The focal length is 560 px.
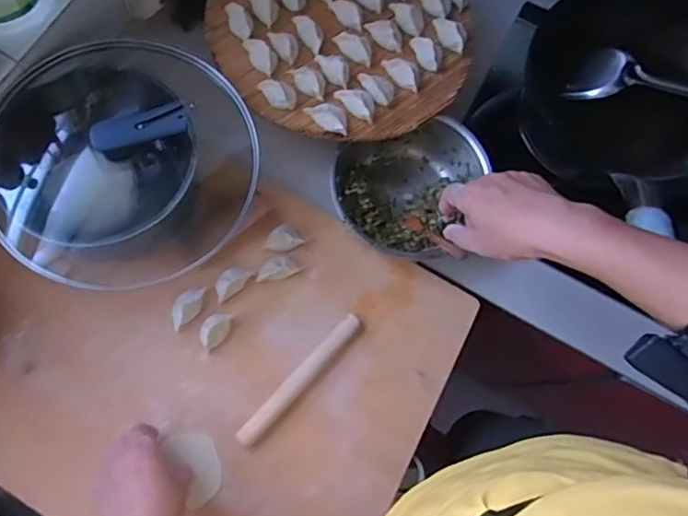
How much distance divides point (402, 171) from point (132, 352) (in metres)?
0.459

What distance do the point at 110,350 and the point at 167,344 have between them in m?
0.072

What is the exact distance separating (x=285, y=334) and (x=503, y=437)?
1.410 ft

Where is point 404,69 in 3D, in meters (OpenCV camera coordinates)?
(0.081, -0.255, 0.748)

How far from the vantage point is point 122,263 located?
0.748 metres

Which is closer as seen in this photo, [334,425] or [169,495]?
[169,495]

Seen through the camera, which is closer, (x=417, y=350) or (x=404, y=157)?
(x=417, y=350)

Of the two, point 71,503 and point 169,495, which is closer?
point 169,495

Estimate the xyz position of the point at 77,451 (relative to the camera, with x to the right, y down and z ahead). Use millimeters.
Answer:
(-325, 234, 677)

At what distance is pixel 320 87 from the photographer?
749 mm

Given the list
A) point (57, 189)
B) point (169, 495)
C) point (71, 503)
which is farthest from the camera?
point (57, 189)

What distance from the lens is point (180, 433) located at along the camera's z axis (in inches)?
27.39

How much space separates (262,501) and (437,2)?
0.706 m

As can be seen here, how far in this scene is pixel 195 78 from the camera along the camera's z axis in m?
0.808

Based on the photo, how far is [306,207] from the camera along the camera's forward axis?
31.23 inches

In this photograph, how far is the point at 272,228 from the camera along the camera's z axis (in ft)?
2.515

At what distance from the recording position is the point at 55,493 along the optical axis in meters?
0.662

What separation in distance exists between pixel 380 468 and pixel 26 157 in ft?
2.035

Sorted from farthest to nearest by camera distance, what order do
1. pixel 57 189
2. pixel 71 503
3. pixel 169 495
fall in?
pixel 57 189
pixel 71 503
pixel 169 495

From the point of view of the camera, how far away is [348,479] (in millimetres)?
709

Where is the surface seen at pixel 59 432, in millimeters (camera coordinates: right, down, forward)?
(-349, 213, 677)

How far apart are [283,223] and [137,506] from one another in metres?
0.383

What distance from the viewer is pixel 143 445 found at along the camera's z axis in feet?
1.963
